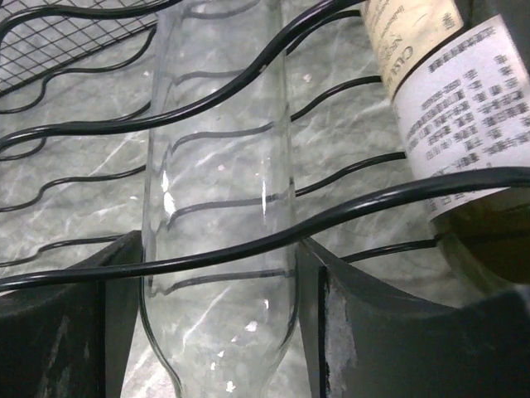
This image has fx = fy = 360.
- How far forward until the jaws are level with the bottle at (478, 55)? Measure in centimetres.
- 1.0 cm
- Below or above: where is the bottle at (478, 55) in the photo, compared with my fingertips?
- above
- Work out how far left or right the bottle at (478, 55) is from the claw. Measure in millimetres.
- 73 mm to the right
